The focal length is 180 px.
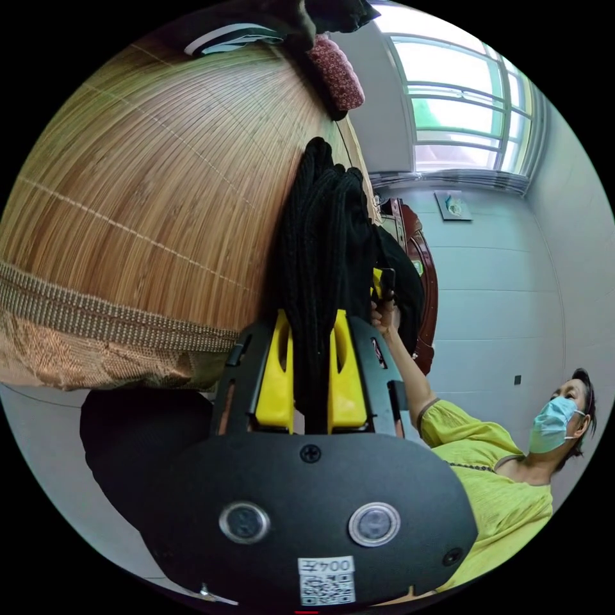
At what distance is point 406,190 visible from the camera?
7.710ft

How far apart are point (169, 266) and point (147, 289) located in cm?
1.9

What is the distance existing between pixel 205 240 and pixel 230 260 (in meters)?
0.026

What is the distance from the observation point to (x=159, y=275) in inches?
3.09

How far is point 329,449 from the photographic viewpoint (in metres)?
0.047

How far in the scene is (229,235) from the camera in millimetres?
127

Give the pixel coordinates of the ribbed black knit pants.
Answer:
[323, 225]

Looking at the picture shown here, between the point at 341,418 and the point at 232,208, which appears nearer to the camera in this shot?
the point at 341,418

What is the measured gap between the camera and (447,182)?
192.8 centimetres

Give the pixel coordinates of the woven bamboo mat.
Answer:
[155, 191]

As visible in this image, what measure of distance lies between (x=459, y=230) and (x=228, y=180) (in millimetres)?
3054

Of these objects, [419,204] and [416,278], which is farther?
[419,204]

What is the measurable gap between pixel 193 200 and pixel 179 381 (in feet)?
0.424

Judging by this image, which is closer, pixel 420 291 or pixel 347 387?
pixel 347 387

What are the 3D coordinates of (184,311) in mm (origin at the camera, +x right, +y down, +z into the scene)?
(-76, -1, 94)

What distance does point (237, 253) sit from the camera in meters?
0.137

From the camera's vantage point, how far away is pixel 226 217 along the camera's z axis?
0.123 meters

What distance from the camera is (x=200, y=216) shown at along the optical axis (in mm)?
100

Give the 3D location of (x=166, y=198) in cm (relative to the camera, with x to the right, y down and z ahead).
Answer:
(-8.6, -6.9, 7.5)
